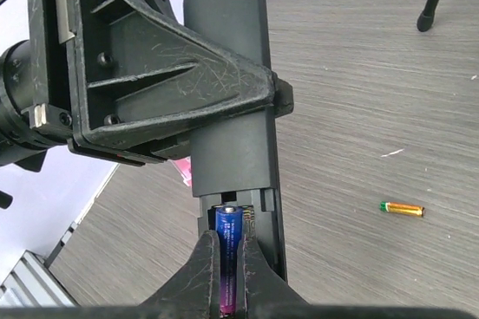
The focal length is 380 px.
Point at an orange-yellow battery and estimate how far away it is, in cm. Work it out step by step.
Position in the image: (389, 206)
Edges: (380, 206), (424, 211)
Span in the image = sqrt((424 - 380)^2 + (211 - 206)^2) = 44 px
Actual span ≈ 4.3 cm
Depth = focal length * actual span / span in the image = 380 * 4.3 / 44 = 37.1 cm
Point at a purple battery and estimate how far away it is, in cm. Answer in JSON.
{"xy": [227, 218], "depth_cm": 13.2}
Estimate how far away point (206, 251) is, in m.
0.117
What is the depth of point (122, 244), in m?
0.571
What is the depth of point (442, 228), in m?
0.365
